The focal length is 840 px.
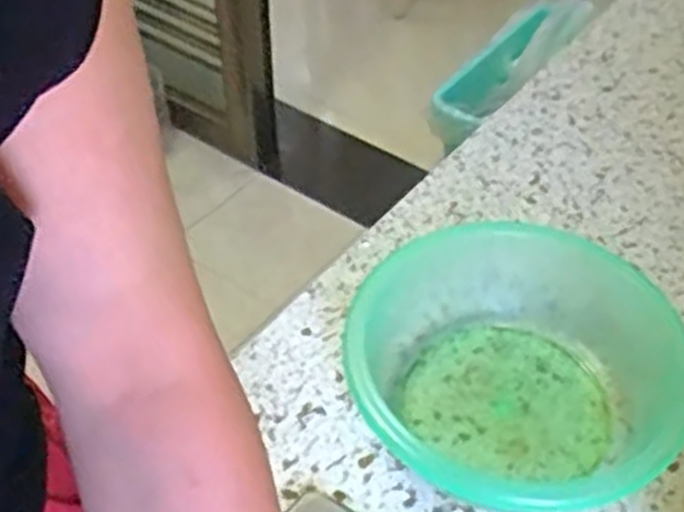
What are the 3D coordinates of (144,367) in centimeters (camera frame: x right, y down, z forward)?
(-7.6, 4.4, 33.6)

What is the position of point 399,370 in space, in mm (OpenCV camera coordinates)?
(43, 85, 616)

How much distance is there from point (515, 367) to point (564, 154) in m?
0.262

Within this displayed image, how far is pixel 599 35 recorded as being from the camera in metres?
0.946

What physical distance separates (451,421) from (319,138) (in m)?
1.682

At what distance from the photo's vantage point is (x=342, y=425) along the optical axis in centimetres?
57.9

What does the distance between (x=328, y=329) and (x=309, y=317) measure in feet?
0.060

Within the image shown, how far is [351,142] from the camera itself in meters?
2.137

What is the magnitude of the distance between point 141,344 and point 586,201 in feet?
1.678

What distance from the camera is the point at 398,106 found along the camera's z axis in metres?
2.441

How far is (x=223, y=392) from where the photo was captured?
1.176 feet

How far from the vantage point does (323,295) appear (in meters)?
0.663

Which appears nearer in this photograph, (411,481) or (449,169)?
(411,481)

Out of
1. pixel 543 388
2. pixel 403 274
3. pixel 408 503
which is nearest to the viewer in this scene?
pixel 408 503

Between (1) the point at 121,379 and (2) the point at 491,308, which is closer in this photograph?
(1) the point at 121,379

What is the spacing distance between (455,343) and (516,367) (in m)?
0.049

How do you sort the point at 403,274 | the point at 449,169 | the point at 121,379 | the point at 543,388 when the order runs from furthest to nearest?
1. the point at 449,169
2. the point at 403,274
3. the point at 543,388
4. the point at 121,379

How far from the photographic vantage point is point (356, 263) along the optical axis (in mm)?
687

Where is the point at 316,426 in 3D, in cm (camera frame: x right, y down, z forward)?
(-1.7, 11.7, 57.9)

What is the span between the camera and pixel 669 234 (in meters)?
0.711

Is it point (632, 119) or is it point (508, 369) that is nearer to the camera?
point (508, 369)

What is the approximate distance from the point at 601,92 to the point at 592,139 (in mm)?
86

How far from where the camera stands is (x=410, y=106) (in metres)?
2.427
